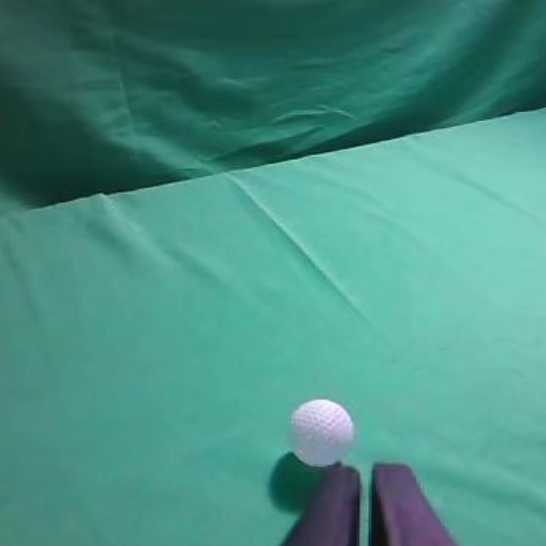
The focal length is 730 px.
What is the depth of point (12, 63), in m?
0.664
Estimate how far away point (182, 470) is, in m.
0.446
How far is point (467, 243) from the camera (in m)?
0.683
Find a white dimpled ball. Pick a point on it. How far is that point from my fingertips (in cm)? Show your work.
Where the fingertips would meet: at (370, 522), depth ~ 12.0 cm
White dimpled ball: at (321, 424), depth ~ 42.8 cm
Forward = object depth - fingertip depth = 42.8 - 12.0 = 30.8 cm
Right of the fingertips ~ -2.3 cm
Down from the fingertips ~ 2.4 cm
Straight-line distance = sqrt(forward**2 + right**2 + down**2) = sqrt(30.8**2 + (-2.3)**2 + 2.4**2) = 31.0 cm
